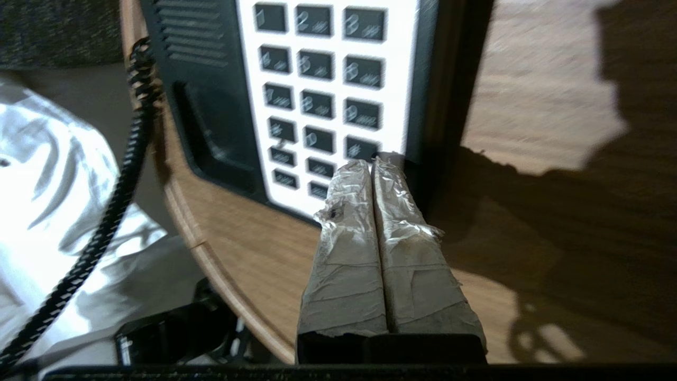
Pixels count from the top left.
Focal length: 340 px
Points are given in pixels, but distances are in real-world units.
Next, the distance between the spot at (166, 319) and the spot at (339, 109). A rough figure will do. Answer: ~47cm.
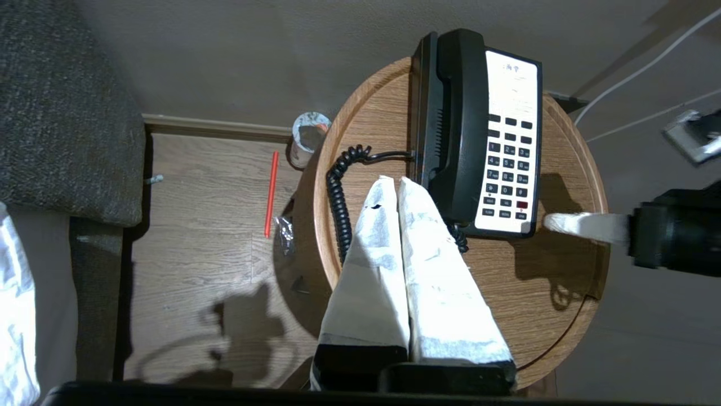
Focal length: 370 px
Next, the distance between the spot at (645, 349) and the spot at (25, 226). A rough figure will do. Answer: ~119cm.
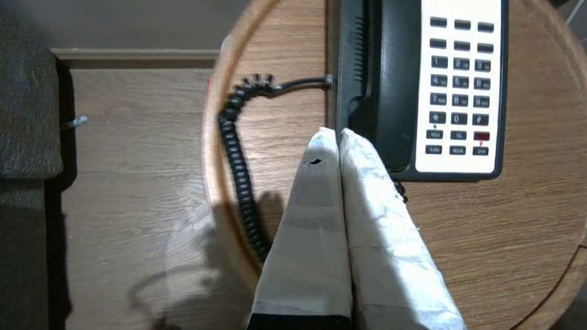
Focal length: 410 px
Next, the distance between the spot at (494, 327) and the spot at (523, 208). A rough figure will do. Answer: ~11cm.
